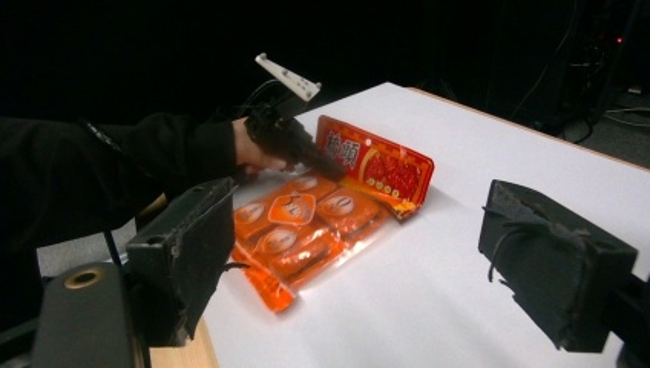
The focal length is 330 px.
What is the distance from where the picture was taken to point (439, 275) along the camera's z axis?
313 mm

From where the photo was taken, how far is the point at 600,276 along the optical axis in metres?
0.062

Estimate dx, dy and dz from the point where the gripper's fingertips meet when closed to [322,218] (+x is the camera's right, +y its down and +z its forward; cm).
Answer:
(-1.1, 3.4, 27.4)

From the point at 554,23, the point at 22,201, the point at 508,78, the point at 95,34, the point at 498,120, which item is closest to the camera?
the point at 22,201

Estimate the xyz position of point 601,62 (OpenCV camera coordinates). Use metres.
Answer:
(1.219, -0.534, 1.454)

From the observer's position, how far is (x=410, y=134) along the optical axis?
532 mm

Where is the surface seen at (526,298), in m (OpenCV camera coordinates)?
(0.048, 0.027, 0.078)

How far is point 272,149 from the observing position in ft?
1.301

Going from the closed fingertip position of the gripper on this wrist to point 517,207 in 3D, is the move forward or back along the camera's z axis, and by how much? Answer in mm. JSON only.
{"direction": "back", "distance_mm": 33}

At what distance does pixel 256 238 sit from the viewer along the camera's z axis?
37.0cm

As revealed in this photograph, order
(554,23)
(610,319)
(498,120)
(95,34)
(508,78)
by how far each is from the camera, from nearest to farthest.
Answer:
1. (610,319)
2. (498,120)
3. (95,34)
4. (554,23)
5. (508,78)

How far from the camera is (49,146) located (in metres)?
0.364

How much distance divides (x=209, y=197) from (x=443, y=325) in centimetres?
25.6

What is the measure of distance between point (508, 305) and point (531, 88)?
4.649ft

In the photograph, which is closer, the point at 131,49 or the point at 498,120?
the point at 498,120

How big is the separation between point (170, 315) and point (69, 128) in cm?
42.5

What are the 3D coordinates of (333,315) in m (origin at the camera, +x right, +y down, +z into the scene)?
(0.008, 0.117, 0.295)

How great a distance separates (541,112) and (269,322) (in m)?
1.605

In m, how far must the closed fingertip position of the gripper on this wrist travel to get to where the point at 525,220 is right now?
0.052

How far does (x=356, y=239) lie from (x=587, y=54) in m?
1.756

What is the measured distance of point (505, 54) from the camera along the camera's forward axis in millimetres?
1346

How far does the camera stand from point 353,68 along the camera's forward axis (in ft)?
4.717

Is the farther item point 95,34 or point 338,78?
point 338,78

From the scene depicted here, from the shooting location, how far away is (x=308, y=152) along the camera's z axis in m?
0.414

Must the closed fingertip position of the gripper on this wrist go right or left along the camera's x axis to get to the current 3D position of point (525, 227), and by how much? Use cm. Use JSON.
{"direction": "right", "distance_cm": 3.8}

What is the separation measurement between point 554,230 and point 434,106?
1.878 ft

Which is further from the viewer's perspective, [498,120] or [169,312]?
[498,120]
